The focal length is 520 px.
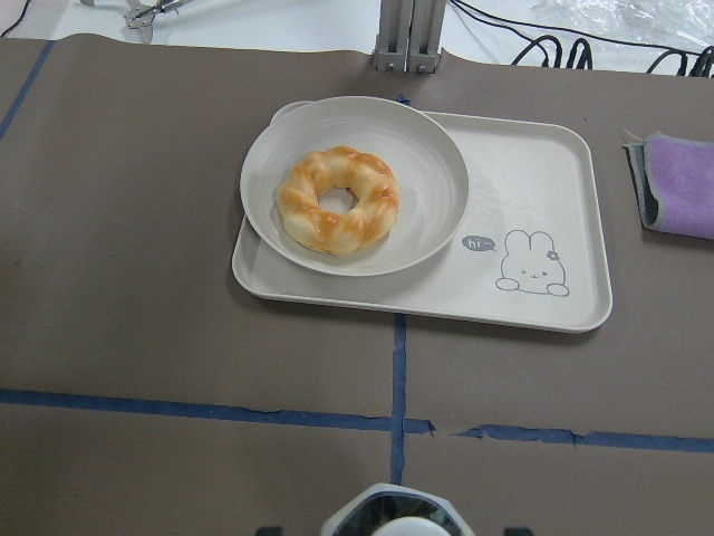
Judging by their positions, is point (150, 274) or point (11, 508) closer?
point (11, 508)

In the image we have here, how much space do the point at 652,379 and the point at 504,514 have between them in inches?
6.17

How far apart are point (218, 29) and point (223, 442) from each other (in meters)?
0.628

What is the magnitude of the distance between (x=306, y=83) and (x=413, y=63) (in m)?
0.115

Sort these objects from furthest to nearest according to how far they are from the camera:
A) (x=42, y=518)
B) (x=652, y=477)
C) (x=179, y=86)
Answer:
(x=179, y=86), (x=652, y=477), (x=42, y=518)

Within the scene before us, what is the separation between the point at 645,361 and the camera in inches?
15.74

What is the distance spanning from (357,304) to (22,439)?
25.4 cm

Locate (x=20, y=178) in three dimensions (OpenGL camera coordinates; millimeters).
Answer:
(-311, 86, -477)

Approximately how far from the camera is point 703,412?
380 mm

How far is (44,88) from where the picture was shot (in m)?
0.538

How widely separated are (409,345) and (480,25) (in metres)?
0.589

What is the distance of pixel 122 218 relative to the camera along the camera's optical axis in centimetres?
45.6

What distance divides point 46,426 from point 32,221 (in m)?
0.187

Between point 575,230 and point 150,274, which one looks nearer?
point 150,274

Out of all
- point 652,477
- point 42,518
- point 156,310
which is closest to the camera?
point 42,518

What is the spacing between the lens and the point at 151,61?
563mm

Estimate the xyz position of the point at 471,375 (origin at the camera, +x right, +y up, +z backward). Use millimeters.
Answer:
(86, -79, -391)

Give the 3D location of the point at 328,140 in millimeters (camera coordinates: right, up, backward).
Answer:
(-28, 126, -500)

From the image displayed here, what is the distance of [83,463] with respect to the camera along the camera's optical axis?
0.352 metres

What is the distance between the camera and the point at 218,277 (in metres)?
0.428

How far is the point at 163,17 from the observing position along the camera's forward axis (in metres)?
0.769

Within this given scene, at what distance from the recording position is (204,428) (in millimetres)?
367

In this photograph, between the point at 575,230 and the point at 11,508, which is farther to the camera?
the point at 575,230
